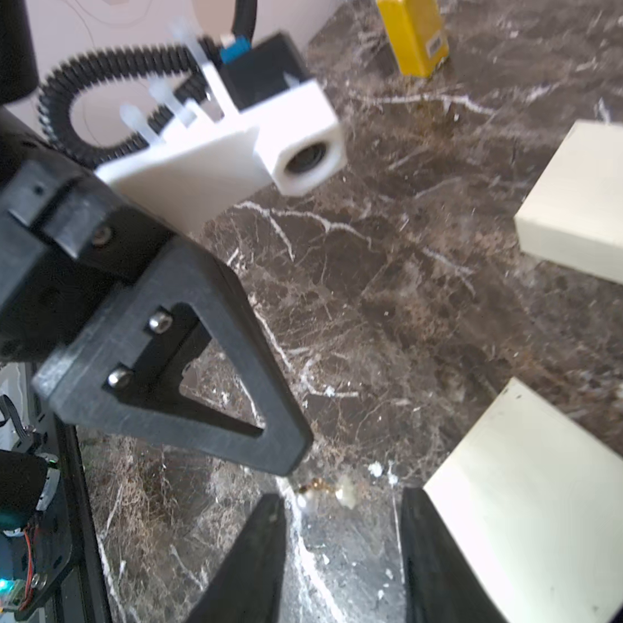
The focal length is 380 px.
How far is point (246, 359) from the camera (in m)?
0.128
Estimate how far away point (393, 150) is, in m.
0.380
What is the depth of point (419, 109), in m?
0.391
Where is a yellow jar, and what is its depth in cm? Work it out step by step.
Location: (409, 12)
Opposite edges: (384, 23), (438, 9)
Size in pixels = √((438 - 384)² + (23 - 9)²) = 56 px
Actual size ≈ 5.3 cm
Depth = focal length · actual size / size in pixels = 380 · 5.3 / 56 = 36.0 cm
